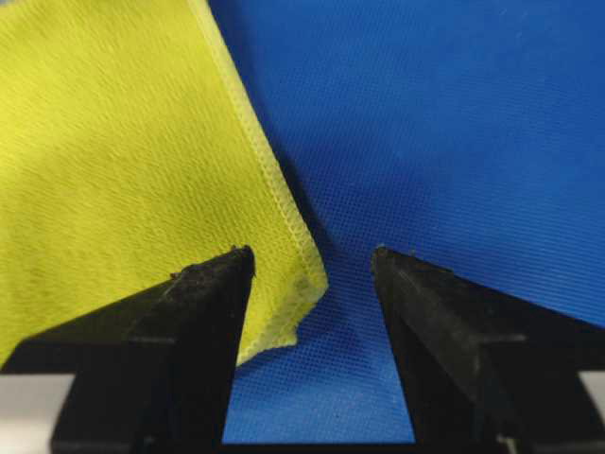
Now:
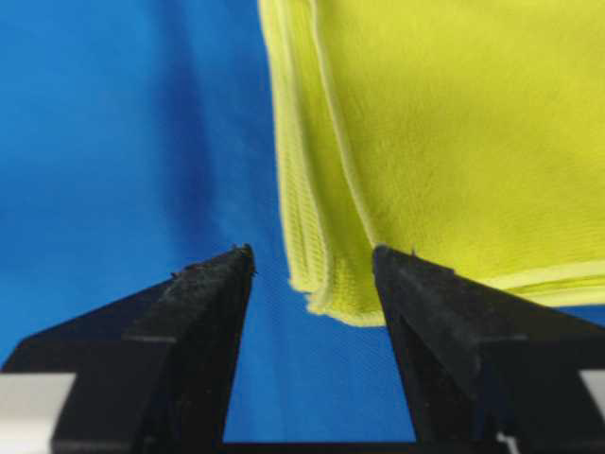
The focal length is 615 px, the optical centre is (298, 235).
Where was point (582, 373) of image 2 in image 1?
on the gripper
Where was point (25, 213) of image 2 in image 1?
out of view
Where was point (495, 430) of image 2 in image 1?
on the gripper
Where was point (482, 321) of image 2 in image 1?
on the gripper
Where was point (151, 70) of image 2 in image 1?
out of view
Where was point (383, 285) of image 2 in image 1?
on the gripper
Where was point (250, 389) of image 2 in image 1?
out of view
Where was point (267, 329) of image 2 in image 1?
out of view
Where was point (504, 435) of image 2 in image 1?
on the gripper
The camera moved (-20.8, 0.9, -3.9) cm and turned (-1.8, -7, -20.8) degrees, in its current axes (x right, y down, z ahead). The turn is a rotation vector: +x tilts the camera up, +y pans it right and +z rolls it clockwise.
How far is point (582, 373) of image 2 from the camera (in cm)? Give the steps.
In image 1: it moves with the camera, so can't triangulate
Depth: about 7.9 cm
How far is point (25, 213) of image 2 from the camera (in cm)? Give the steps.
In image 1: out of view, so can't triangulate
Depth: about 27.1 cm
